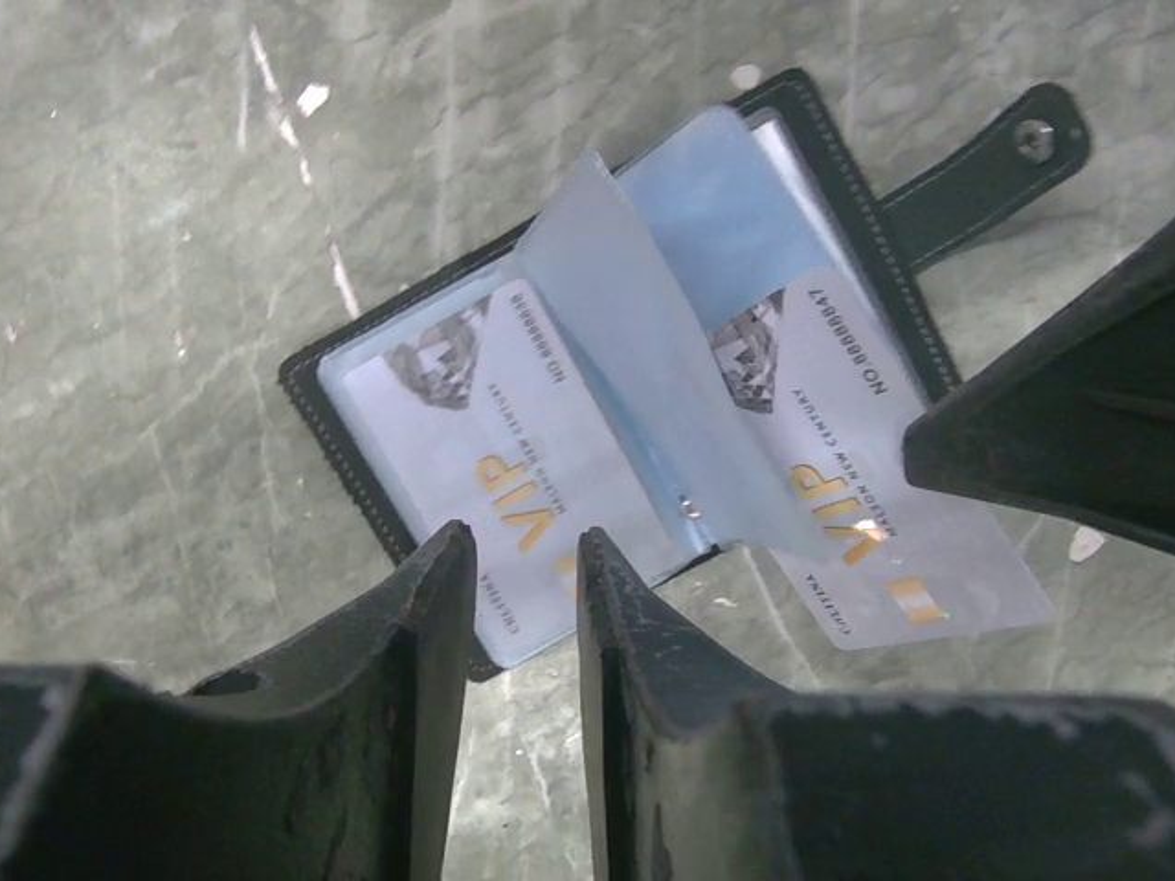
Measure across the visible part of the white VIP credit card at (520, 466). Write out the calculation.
Physical size: about 5.8 cm
Edges: (412, 528), (605, 418)
Apparent size = sqrt((605 - 412)^2 + (528 - 418)^2) = 222 px
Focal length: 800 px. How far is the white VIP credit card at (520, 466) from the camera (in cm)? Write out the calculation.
Depth = focal length * physical size / apparent size = 800 * 5.8 / 222 = 20.9 cm
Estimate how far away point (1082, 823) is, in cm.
3.1
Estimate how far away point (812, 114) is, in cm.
20.1
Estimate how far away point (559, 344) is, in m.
0.203
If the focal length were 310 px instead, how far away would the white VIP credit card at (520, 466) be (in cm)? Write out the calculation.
Depth = focal length * physical size / apparent size = 310 * 5.8 / 222 = 8.1 cm
